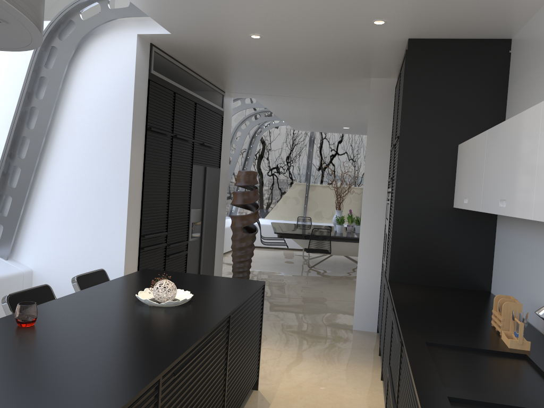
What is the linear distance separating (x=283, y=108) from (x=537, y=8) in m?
4.93

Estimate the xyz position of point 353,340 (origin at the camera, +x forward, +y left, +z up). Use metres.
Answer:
(5.06, -0.87, -1.47)

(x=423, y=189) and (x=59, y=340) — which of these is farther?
(x=423, y=189)

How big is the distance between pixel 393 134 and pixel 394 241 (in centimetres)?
151

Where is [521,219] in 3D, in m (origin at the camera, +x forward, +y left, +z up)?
(3.23, -1.71, -0.11)

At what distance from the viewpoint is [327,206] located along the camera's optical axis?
12.4 metres

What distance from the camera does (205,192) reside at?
6237 millimetres

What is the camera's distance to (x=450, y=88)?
3.86 meters

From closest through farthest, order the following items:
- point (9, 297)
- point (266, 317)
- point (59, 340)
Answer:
point (59, 340) → point (9, 297) → point (266, 317)

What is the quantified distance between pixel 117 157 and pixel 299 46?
1978 millimetres

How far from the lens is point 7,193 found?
4.54 metres

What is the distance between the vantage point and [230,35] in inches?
165

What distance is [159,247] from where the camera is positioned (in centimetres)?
505

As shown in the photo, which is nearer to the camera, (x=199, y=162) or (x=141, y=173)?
(x=141, y=173)

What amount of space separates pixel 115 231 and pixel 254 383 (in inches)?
75.7

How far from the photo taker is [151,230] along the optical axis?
4849mm

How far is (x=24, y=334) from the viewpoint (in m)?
2.11

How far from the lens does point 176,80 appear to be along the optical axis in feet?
20.3

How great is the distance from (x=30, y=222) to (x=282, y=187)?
26.8 ft

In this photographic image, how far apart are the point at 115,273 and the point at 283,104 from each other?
4137 millimetres

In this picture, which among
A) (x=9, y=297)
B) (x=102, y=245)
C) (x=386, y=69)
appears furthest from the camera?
(x=386, y=69)

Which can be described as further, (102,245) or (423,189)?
(102,245)

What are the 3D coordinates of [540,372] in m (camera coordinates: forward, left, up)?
(2.11, -1.20, -0.75)
